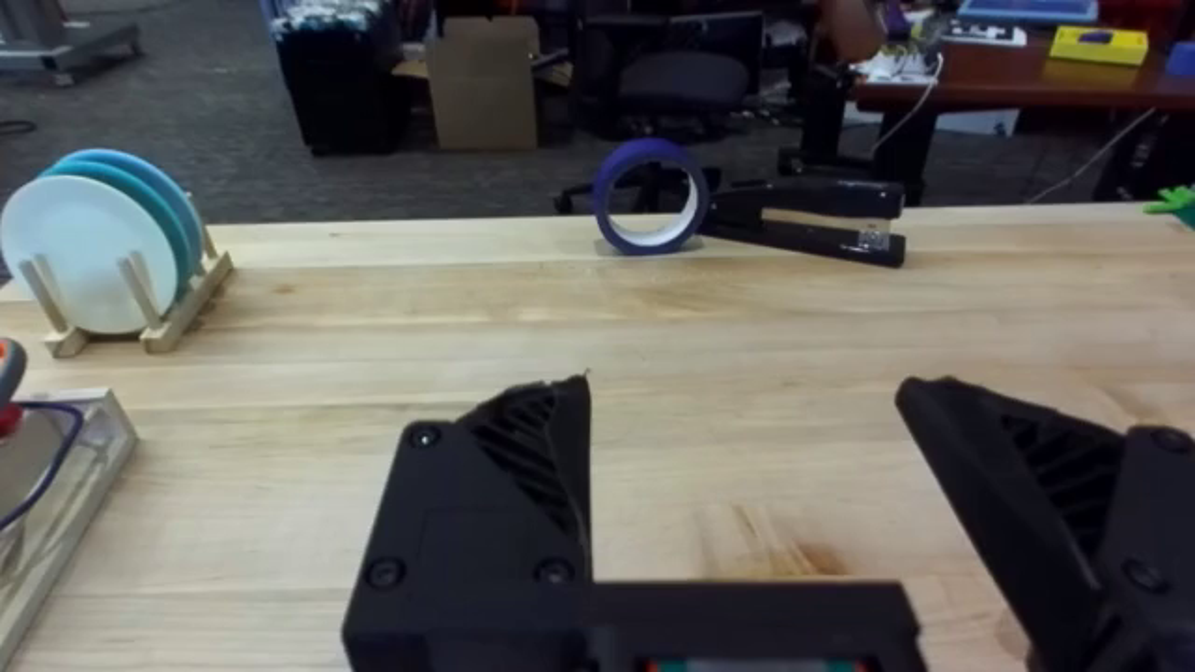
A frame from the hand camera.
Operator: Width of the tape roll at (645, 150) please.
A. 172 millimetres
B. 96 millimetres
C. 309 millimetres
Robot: B
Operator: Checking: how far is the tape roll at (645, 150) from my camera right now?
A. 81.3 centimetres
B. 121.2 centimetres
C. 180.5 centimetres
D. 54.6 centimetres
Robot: D
